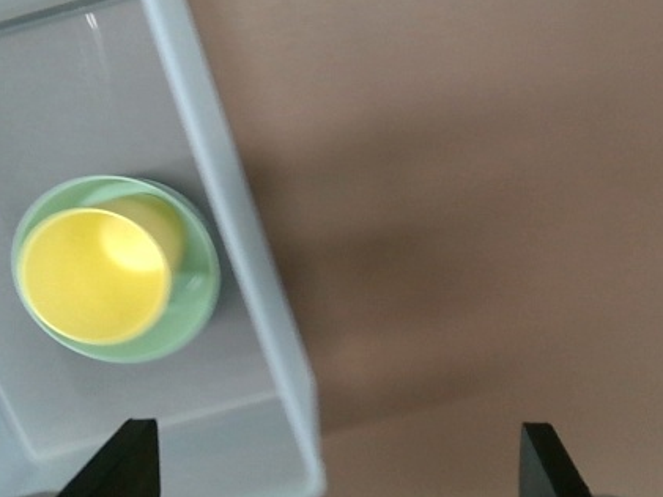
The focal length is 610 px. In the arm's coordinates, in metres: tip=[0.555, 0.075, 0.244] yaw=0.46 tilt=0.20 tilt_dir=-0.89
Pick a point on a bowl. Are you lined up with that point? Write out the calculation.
Bowl: pixel (199, 290)
Spot straight below the gripper: (347, 186)
Gap right in the image ≈ -0.092 m
Gap up in the image ≈ -0.051 m
Image right, in the arm's axes = (cos(yaw), sin(yaw)) = (cos(0.46), sin(0.46)) = (0.896, 0.444)
Image up, in the arm's axes = (-sin(yaw), cos(yaw)) = (-0.444, 0.896)
Move = gap right × image right + gap up × image up = -0.092 × (0.896, 0.444) + (-0.051) × (-0.444, 0.896) = (-0.060, -0.087) m
New position = tip + move = (0.555, 0.075) + (-0.060, -0.087) = (0.495, -0.012) m
Distance to move = √((-0.060)² + (-0.087)²) = 0.106 m
Lined up (within 0.02 m)? 0.106 ≥ 0.02, so no
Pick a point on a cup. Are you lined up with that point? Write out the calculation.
Cup: pixel (93, 274)
Spot straight below the gripper: (347, 186)
Gap right in the image ≈ -0.143 m
Gap up in the image ≈ -0.026 m
Image right, in the arm's axes = (cos(yaw), sin(yaw)) = (cos(0.46), sin(0.46)) = (0.896, 0.444)
Image up, in the arm's axes = (-sin(yaw), cos(yaw)) = (-0.444, 0.896)
Move = gap right × image right + gap up × image up = -0.143 × (0.896, 0.444) + (-0.026) × (-0.444, 0.896) = (-0.117, -0.087) m
New position = tip + move = (0.555, 0.075) + (-0.117, -0.087) = (0.438, -0.012) m
Distance to move = √((-0.117)² + (-0.087)²) = 0.146 m
Lined up (within 0.02 m)? 0.146 ≥ 0.02, so no
